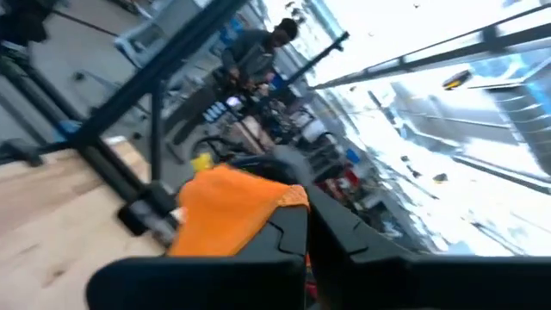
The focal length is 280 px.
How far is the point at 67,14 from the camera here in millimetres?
2619

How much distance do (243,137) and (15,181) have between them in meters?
1.644

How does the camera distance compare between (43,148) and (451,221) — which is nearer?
(43,148)

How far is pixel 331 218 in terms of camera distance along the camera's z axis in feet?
0.247

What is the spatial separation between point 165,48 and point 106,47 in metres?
2.985

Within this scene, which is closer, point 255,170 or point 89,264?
point 255,170

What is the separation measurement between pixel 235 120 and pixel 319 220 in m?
2.039

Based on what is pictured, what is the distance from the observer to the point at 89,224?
1.572ft

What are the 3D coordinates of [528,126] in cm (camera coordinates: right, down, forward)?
(217.9, -23.2, 236.3)

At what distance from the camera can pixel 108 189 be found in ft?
1.875

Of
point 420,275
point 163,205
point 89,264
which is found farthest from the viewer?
point 89,264

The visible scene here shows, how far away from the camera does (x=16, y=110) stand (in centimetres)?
51.2

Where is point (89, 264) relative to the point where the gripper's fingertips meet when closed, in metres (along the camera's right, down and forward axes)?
(-0.300, 0.157, 0.324)

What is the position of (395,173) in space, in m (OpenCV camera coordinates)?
(2.000, 0.333, 4.571)

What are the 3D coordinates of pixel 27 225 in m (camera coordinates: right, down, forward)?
(-0.353, 0.103, 0.394)

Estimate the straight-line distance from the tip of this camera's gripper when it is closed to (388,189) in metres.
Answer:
4.918

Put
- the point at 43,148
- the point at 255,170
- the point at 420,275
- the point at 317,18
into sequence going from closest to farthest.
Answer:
the point at 420,275
the point at 255,170
the point at 43,148
the point at 317,18

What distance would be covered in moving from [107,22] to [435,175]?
16.571 feet

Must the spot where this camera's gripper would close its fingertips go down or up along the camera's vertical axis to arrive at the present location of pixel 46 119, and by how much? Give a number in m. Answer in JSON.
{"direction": "up", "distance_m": 0.087}

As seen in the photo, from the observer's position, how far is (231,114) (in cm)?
207.9

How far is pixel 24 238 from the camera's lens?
380mm

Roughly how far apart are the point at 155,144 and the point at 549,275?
0.605 metres

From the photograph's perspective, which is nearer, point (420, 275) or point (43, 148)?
point (420, 275)

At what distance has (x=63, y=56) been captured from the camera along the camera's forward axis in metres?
2.142

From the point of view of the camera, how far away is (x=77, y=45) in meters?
2.439

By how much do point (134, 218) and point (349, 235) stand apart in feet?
0.792

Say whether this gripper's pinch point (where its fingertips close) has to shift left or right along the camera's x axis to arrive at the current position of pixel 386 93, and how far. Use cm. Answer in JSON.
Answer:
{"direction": "right", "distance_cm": 181.4}
